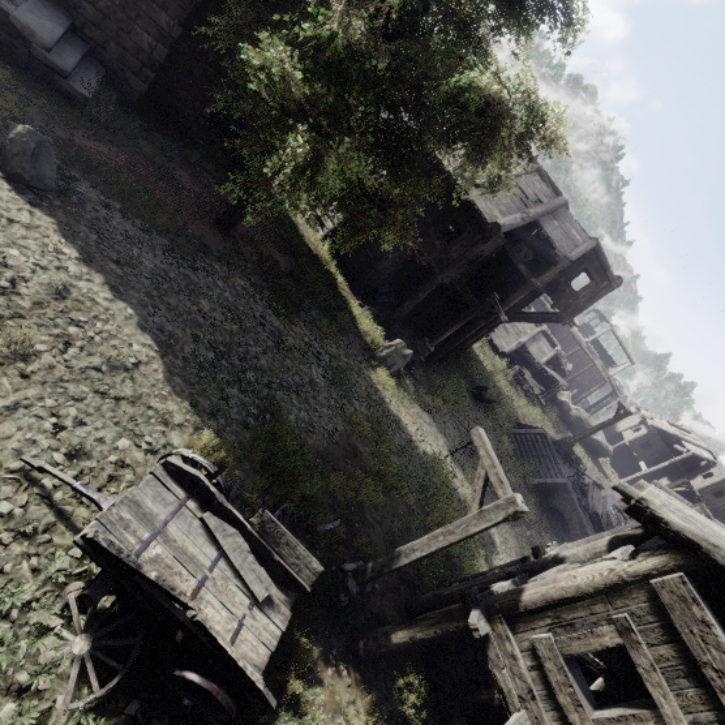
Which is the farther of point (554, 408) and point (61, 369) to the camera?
point (554, 408)

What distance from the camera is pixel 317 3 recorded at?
6664mm

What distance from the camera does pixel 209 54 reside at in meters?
14.4

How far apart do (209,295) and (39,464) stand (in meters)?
6.26

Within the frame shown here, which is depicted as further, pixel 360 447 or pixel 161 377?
pixel 360 447

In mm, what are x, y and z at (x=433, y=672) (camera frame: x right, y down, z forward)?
(1587, 6829, 9057)

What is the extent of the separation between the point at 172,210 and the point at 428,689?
1343 centimetres

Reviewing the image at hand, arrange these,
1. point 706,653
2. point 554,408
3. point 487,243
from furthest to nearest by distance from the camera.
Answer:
point 554,408, point 487,243, point 706,653

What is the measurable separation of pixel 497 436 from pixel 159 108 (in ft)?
70.6

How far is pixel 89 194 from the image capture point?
9975 millimetres

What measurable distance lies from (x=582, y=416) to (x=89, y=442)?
41.9 m

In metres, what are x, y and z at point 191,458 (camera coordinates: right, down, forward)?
(-2.54, 1.44, 6.36)

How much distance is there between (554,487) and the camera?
23.1 meters

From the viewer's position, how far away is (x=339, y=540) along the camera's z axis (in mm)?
9382

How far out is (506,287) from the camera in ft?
70.4

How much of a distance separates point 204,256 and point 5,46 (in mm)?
6625

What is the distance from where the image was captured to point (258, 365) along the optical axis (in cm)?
1089

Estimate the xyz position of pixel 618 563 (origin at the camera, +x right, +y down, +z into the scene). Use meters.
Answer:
(3.59, 2.82, 5.62)

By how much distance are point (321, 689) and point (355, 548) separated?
2.96 m

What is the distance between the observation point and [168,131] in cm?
1517

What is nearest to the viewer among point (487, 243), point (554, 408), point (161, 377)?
point (161, 377)

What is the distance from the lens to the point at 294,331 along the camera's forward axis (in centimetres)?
1336

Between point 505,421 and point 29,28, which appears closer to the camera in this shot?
point 29,28
